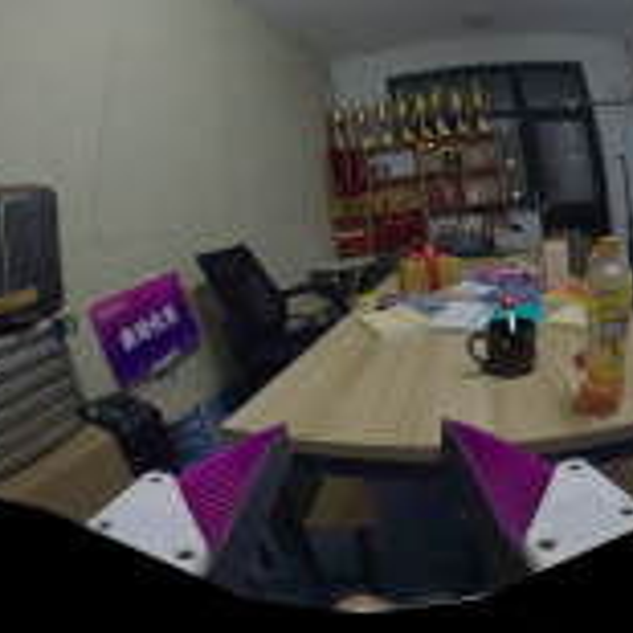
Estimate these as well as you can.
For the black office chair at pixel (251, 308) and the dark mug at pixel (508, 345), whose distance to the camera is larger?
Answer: The black office chair
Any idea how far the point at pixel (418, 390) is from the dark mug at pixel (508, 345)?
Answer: 0.16 m
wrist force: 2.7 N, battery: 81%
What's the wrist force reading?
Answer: The wrist force reading is 2.7 N.
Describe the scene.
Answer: This is a meeting room or office with a long wood-topped table holding a mug, a bottle, papers and a box with a red ribbon. Behind it, a shelf unit is topped with a row of gold trophies, and a dark office chair stands on the left. Two gripper fingers with purple ridged pads reach in from the bottom.
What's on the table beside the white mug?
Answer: The mug is black, not white.
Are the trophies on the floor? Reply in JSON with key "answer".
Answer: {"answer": "no"}
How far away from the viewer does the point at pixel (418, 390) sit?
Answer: 0.54 m
